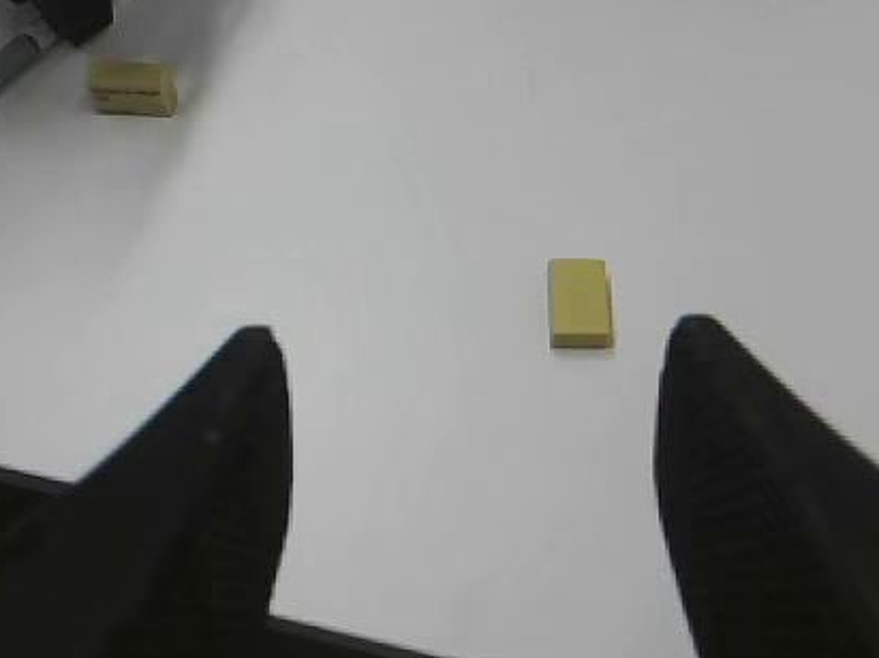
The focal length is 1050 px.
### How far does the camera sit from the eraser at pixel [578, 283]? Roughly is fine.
38 centimetres

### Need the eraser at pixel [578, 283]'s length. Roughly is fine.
3 centimetres

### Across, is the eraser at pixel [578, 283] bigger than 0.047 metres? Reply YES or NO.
NO

